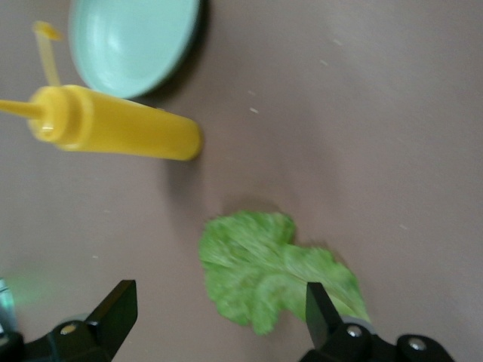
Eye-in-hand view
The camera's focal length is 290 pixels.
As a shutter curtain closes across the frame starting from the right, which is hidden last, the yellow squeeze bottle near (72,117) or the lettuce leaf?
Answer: the yellow squeeze bottle
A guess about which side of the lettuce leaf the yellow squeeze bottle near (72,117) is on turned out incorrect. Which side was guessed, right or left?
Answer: right
